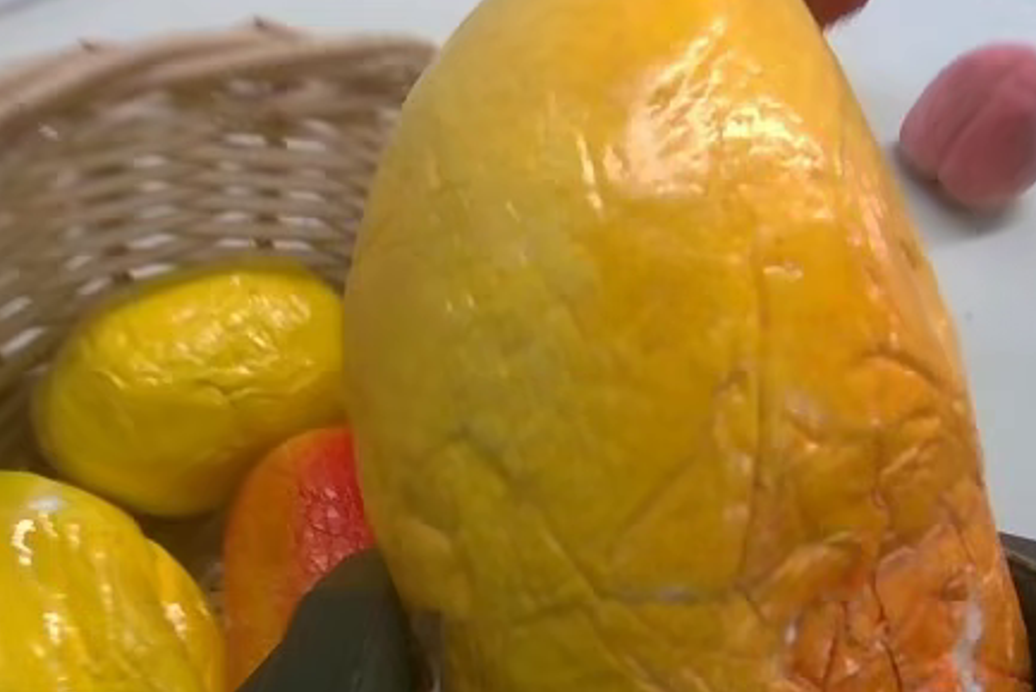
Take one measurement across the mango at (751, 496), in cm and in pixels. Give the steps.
Physical size ≈ 4.7 cm
Opposite edges: (395, 578), (978, 445)
Size in the image = √((978 - 395)² + (578 - 445)²) = 598 px
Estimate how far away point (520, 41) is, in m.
0.076
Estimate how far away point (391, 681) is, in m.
0.073
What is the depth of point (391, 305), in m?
0.077
